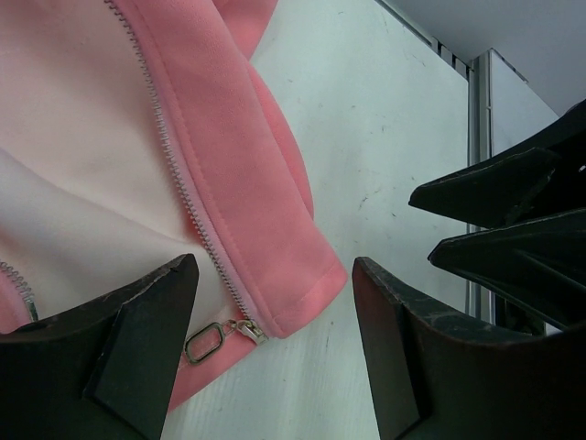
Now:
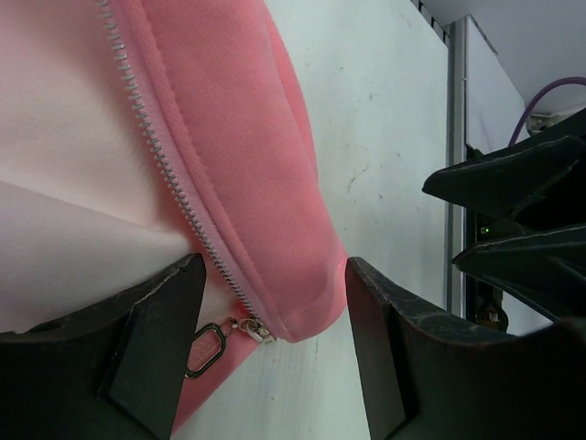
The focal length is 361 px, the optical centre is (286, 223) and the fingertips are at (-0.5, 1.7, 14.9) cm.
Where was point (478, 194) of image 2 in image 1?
[465, 207]
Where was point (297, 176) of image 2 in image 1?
[281, 196]
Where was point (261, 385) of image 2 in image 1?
[273, 368]
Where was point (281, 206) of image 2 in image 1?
[268, 219]
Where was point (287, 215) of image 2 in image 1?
[272, 226]
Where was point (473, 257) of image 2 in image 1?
[443, 252]
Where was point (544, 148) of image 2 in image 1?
[512, 159]
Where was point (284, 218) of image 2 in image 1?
[270, 229]
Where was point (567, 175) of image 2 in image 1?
[548, 185]
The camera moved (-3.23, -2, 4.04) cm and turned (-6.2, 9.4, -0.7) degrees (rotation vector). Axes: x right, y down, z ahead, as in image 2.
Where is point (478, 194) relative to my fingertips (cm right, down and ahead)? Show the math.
Match in image 1: (465, 207)
Lens distortion: small
Without the rotation = (465, 207) rotated by (6.2, -9.4, 0.7) degrees = (398, 171)
Disparity in x = 398 − 478 = -80 px
Pixels from centre = 398 − 286 = 112 px
Depth = (focal length × move right − pixels from centre × move ahead) / disparity = (361 × (-3.23) − 112 × 4.04) / (-80) = (-1166.03 − 452.48) / (-80) = -1618.51 / (-80) = 20.2 cm
Right of the camera ≈ 10.9 cm
Down from the camera ≈ -1.6 cm
From the fingertips = (right, down, depth) − fingertips = (10.9, -1.6, 20.2) − (-0.5, 1.7, 14.9) = (11.4, -3.3, 5.3) cm
Between the fingers? no
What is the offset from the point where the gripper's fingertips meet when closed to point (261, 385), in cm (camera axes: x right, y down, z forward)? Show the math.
Match in image 1: (273, 368)
Lens distortion: small
Without the rotation = (273, 368) rotated by (6.2, -9.4, 0.7) degrees = (213, 326)
Disparity in y = 326 − 385 = -59 px
Pixels from centre = 326 − 223 = 103 px
Depth = (focal length × move down − pixels from centre × move ahead) / disparity = (361 × (-2) − 103 × 4.04) / (-59) = (-722 − 416.12) / (-59) = -1138.12 / (-59) = 19.3 cm
Right of the camera = (x − centre x) × depth / focal length = (261 − 286) × 19.3 / 361 = -1.3 cm
Down from the camera = (y − centre y) × depth / focal length = (385 − 223) × 19.3 / 361 = 8.7 cm
From the fingertips = (right, down, depth) − fingertips = (-1.3, 8.7, 19.3) − (-0.5, 1.7, 14.9) = (-0.8, 7.0, 4.4) cm
Between the fingers? no
